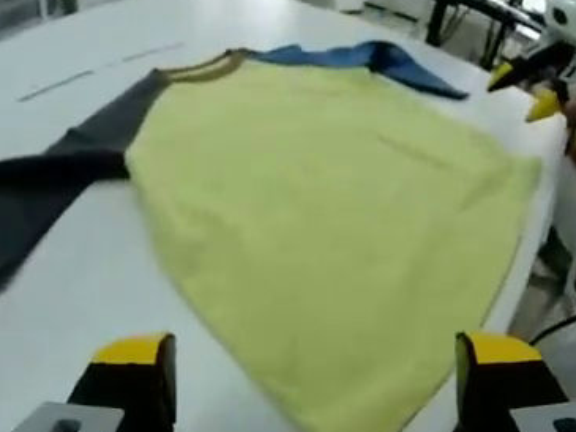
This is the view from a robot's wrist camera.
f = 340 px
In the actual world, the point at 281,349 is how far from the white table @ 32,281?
Estimated: 17.6 centimeters.
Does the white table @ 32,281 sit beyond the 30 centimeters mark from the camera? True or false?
false
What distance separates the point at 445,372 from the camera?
The depth is 16.6 centimeters.
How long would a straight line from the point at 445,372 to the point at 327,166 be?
About 18.6 centimeters, straight-line.
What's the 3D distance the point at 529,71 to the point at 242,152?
roughly 35.8 centimeters
